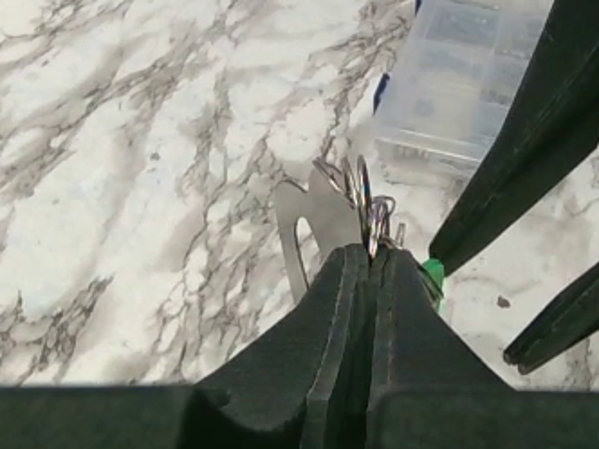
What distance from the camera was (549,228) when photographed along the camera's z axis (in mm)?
476

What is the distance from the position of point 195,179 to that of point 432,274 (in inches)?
14.58

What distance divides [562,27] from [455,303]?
1.037 ft

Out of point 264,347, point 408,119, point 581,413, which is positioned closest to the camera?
point 581,413

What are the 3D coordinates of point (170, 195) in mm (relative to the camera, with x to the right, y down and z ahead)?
(-90, -21, 524)

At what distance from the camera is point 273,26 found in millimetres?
622

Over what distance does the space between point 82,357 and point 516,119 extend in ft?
1.187

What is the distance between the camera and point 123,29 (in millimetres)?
634

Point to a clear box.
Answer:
(468, 73)

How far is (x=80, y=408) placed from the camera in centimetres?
3.7

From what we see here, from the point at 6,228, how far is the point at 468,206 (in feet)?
1.383

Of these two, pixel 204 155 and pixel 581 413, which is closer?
pixel 581 413

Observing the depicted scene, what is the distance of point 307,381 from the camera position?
0.083 meters

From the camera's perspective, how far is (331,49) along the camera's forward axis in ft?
1.965

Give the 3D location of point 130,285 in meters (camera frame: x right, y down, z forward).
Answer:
(-0.108, 0.039, 0.484)

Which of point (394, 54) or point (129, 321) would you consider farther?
point (394, 54)

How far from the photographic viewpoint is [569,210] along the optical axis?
0.483 m

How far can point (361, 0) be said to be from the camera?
633 mm
